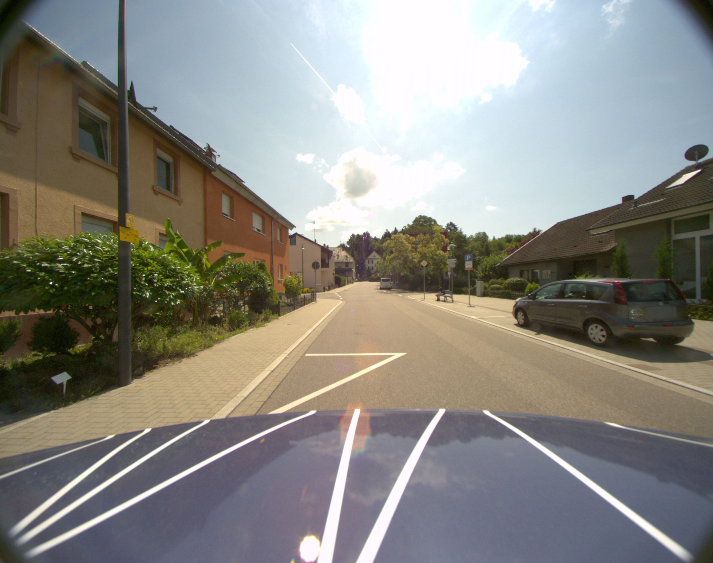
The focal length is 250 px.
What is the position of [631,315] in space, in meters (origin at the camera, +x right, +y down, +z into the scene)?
(5.63, 0.64, 5.15)

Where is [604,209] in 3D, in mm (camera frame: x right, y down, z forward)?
(21836, -6585, 22170)

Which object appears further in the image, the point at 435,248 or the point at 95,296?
the point at 435,248

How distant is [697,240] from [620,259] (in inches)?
138

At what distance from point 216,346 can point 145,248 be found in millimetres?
4547

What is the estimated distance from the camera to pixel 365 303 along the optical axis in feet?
63.0

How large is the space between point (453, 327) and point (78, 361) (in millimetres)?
10087

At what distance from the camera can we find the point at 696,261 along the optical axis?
11.4 meters

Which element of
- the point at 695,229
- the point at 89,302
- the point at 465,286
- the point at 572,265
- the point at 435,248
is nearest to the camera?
the point at 89,302

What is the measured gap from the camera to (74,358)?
5.02 meters

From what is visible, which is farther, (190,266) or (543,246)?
(543,246)

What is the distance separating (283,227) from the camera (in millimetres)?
20769

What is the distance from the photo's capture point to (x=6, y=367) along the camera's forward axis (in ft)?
15.6

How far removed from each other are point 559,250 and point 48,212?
26.8 meters

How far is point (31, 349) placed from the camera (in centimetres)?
521

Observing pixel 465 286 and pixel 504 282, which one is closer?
pixel 504 282

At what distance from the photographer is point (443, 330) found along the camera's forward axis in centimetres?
853

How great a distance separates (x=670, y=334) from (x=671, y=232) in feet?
40.0

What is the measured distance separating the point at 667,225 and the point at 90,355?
22057 millimetres

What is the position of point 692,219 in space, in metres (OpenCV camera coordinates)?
(15.38, -2.98, 11.50)

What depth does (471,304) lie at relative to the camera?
1702 cm

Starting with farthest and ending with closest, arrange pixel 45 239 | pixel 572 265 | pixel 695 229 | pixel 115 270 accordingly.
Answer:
pixel 572 265 > pixel 695 229 > pixel 45 239 > pixel 115 270

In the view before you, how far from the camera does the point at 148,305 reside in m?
4.13
